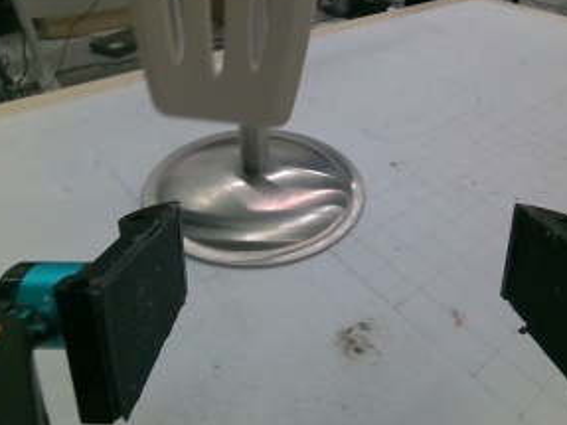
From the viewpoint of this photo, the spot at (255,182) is 11.1 inches away.
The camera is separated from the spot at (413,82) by 17.0 inches.
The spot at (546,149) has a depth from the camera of 13.3 inches.
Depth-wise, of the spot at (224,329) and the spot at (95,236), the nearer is the spot at (224,329).
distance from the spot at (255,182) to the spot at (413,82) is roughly 9.6 inches
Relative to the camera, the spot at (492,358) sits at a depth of 7.8 inches.
